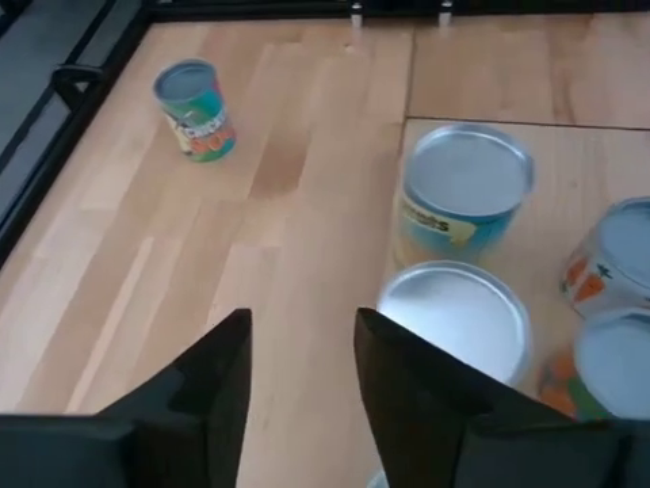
<question>Moving your eyes downward from the top of the picture, which do you hit first: the pale-blue-topped can @ x=469, y=167 or the soup can @ x=186, y=82?
A) the soup can B) the pale-blue-topped can</question>
<answer>A)</answer>
<question>Scanning the photo from right to left, which object comes up first: the soup can @ x=186, y=82 or the pale-blue-topped can @ x=469, y=167?
A) the soup can B) the pale-blue-topped can</question>
<answer>B)</answer>
<question>Advising a photographer using on-camera flash on two matching objects: which risks being overexposed, the soup can @ x=186, y=82 or the pale-blue-topped can @ x=469, y=167?
A) the soup can B) the pale-blue-topped can</question>
<answer>B)</answer>
<question>Which of the pale-blue-topped can @ x=469, y=167 or the soup can @ x=186, y=82 could a straight wire from the camera reach using the shorter length?
A) the pale-blue-topped can B) the soup can</question>
<answer>A)</answer>
<question>Suppose the image is mirrored top-to-bottom; is the pale-blue-topped can @ x=469, y=167 then positioned higher in it than the soup can @ x=186, y=82?
A) no B) yes</question>
<answer>B)</answer>
<question>From the viewpoint of someone looking back toward the camera, is the pale-blue-topped can @ x=469, y=167 right of the soup can @ x=186, y=82?
A) yes B) no</question>
<answer>B)</answer>
